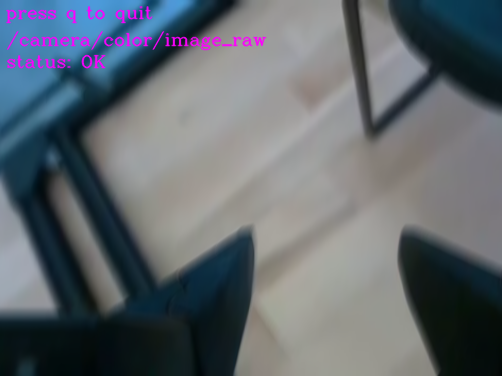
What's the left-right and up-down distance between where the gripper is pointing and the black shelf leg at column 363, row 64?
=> Move 0.030m right and 0.055m up to align with the black shelf leg at column 363, row 64.
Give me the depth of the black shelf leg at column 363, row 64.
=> About 0.183m.
